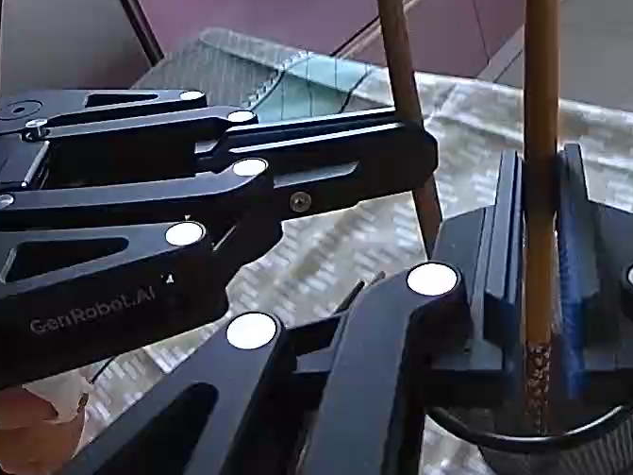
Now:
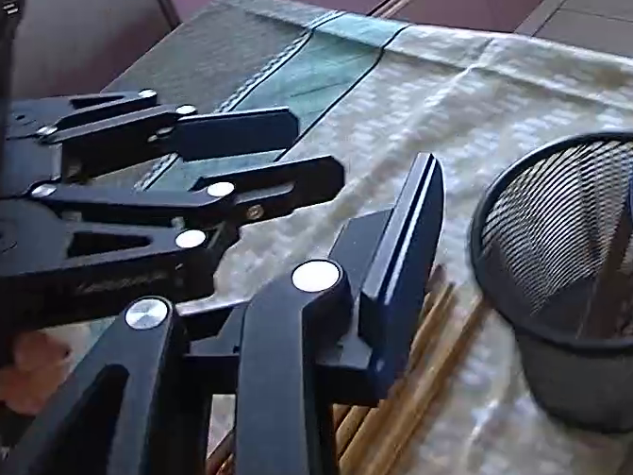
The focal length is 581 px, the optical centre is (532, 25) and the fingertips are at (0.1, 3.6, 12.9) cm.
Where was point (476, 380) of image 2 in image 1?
[431, 438]
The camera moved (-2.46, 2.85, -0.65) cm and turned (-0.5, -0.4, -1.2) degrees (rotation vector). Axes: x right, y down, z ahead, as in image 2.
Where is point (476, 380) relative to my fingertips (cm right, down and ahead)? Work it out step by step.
Same point in image 1: (431, 438)
Lens distortion: too large to triangulate
Estimated depth ≈ 22.2 cm
Right of the camera ≈ -2.5 cm
Down from the camera ≈ 15.7 cm
From the fingertips = (right, down, depth) − fingertips = (-2.5, 15.7, 22.2) − (0.1, 3.6, 12.9) = (-2.6, 12.1, 9.3) cm
Between the fingers? no
